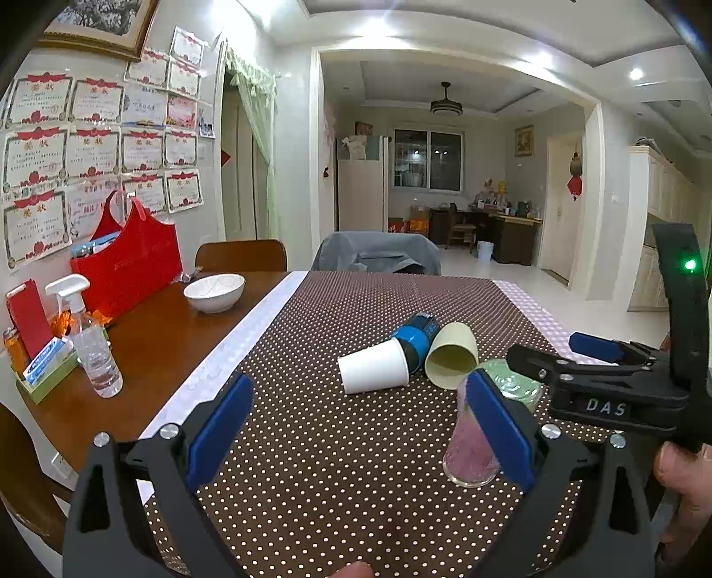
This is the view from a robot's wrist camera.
[request] How long is the white cup at (x=377, y=368) physically, in centimeters? No need to be exact. Don't use digits.
[reply] nine centimetres
